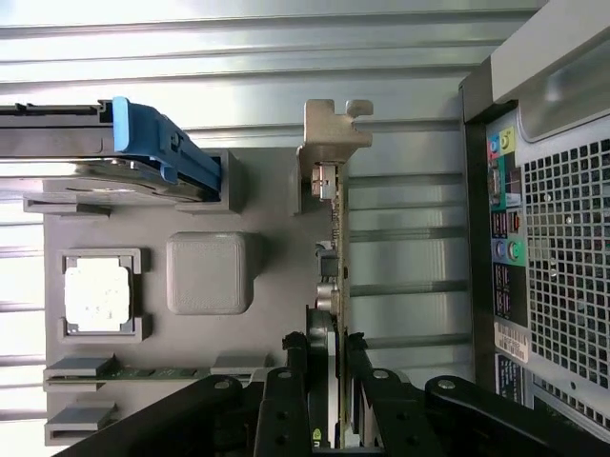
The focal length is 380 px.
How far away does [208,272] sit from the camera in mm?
129

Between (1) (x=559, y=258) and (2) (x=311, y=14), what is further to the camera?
(2) (x=311, y=14)

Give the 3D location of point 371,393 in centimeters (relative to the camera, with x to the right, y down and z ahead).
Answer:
(1.7, 4.1, 9.5)

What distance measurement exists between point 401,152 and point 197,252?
7.68 inches

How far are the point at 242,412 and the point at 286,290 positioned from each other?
17.6 centimetres

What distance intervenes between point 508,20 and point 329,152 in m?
0.238

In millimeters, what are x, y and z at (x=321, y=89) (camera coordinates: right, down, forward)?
(13, -107, 276)

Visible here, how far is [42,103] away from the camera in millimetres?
277

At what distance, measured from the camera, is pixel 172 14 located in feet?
0.904

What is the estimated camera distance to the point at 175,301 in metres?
0.129

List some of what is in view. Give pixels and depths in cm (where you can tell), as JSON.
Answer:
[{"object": "gpu", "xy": [334, 238]}, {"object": "grey tray", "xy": [277, 314], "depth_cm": 27.1}]

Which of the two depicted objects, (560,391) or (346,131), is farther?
(560,391)

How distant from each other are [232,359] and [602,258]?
22.3 cm

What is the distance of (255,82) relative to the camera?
0.276 meters

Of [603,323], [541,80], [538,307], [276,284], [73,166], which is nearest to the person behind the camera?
[73,166]

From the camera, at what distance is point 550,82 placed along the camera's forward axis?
0.191 m

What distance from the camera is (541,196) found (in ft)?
0.677

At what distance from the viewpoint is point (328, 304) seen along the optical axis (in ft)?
0.507
